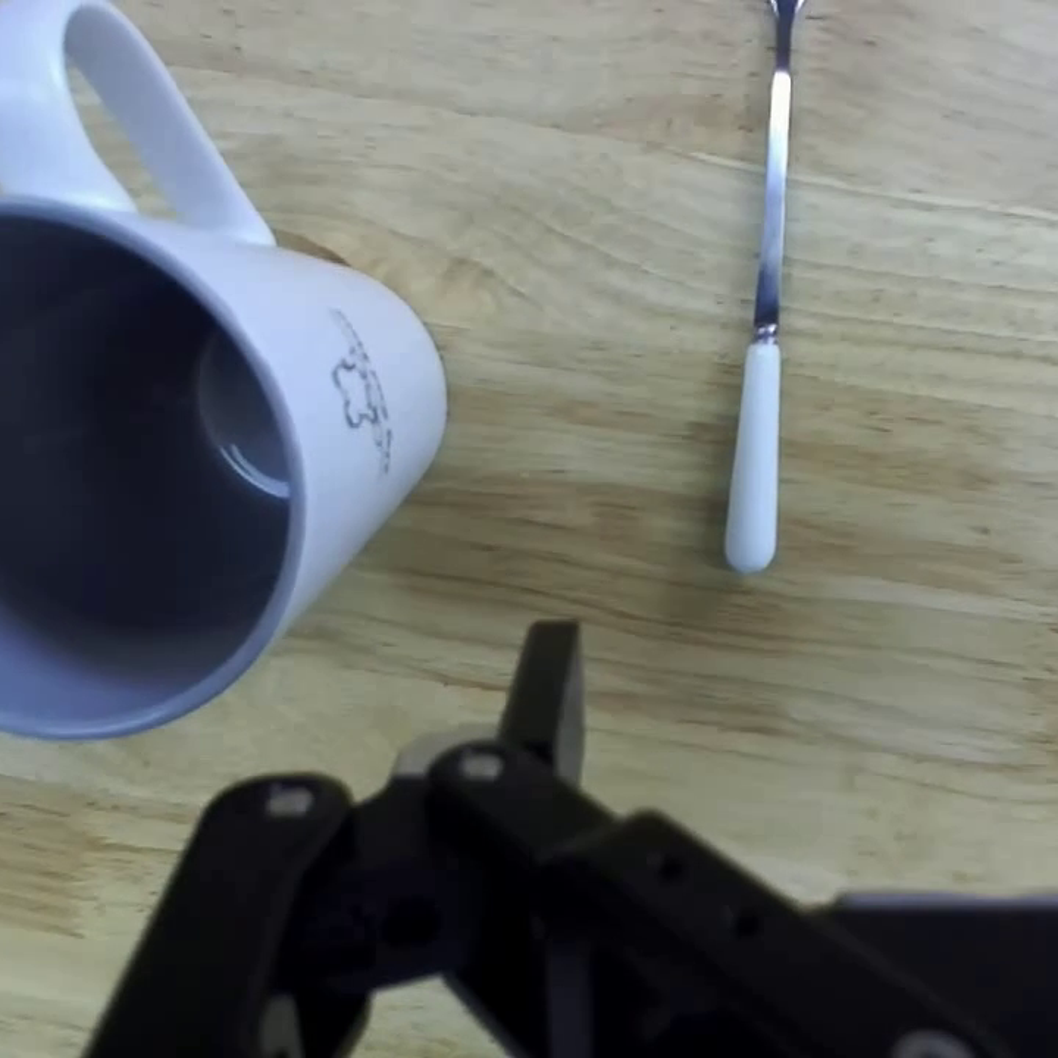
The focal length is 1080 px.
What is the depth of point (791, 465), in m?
0.29
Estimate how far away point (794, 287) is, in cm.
27.9
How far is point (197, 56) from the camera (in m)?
0.27
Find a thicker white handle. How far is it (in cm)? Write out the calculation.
Location: (758, 428)
Opposite edges: (750, 572), (755, 343)
Span in the image = sqrt((755 - 750)^2 + (572 - 343)^2) = 229 px
True span ≈ 6.0 cm
Depth = focal length * true span / span in the image = 1080 * 6.0 / 229 = 28.3 cm
